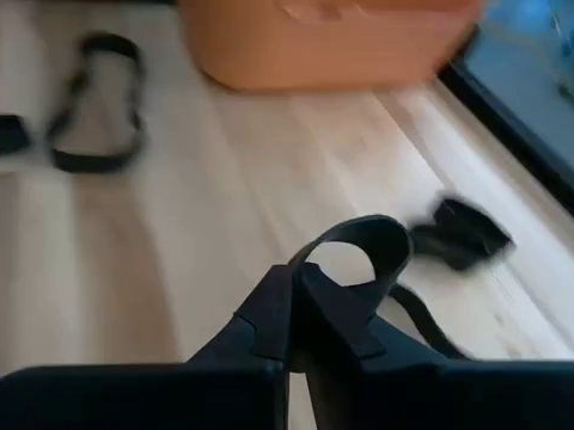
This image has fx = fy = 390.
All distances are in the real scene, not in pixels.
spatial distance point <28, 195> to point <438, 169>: 295 millimeters.
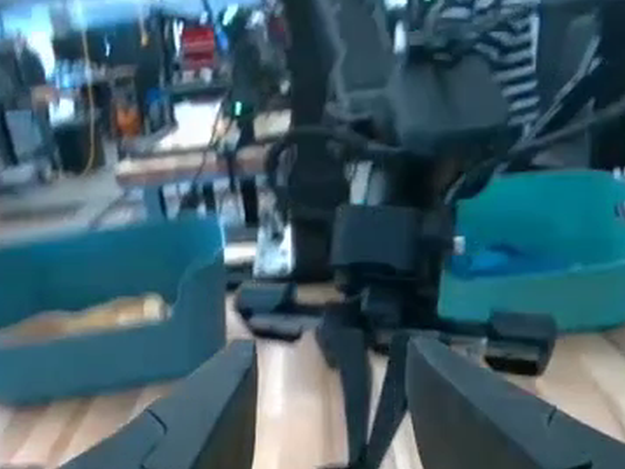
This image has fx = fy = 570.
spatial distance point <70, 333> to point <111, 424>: 89 millimeters.
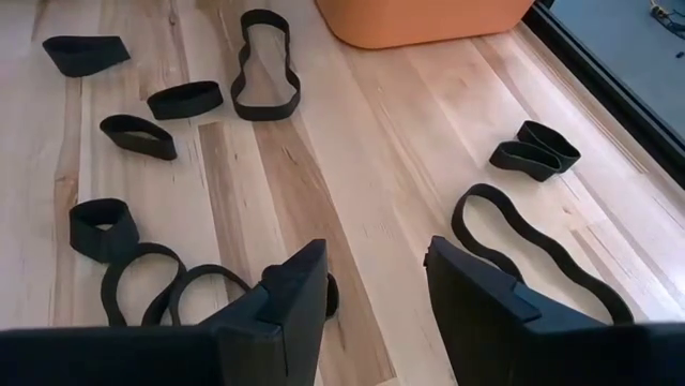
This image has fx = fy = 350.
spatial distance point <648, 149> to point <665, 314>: 170 millimeters.
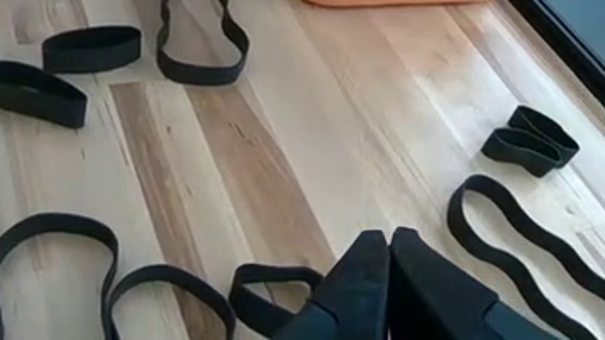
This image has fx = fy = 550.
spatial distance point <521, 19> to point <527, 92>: 118 millimeters.
